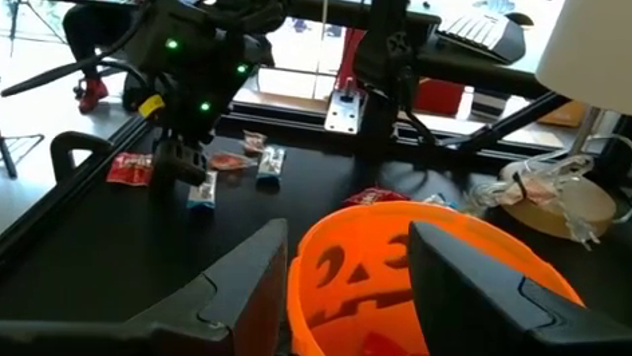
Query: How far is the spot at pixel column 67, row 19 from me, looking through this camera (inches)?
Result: about 90.7 in
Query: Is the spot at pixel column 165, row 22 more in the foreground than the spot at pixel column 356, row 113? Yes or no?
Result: yes
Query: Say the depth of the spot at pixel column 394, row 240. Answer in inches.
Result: about 13.3 in
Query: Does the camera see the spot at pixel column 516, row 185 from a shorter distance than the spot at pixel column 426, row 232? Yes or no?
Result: no
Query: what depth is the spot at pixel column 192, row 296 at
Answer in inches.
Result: about 2.6 in
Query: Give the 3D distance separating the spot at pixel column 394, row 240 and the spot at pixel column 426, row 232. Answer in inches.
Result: about 9.6 in
